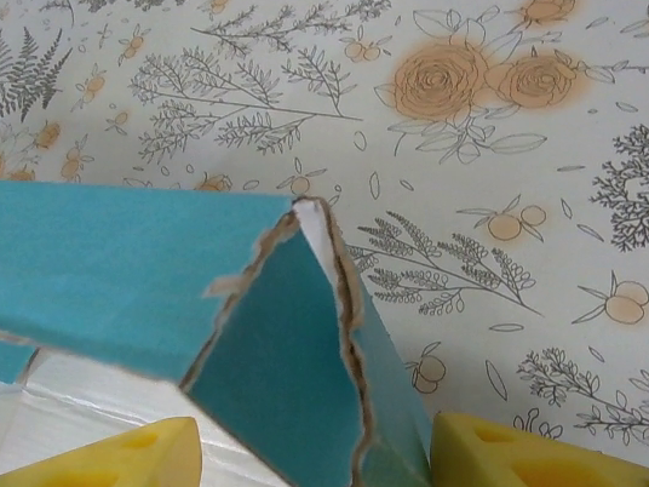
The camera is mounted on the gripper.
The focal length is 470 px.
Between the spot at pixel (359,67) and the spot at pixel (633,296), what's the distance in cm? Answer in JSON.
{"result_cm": 15.4}
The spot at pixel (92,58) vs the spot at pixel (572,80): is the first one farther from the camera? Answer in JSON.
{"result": true}
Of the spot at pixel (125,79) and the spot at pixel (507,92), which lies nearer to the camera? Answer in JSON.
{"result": "spot at pixel (507,92)"}
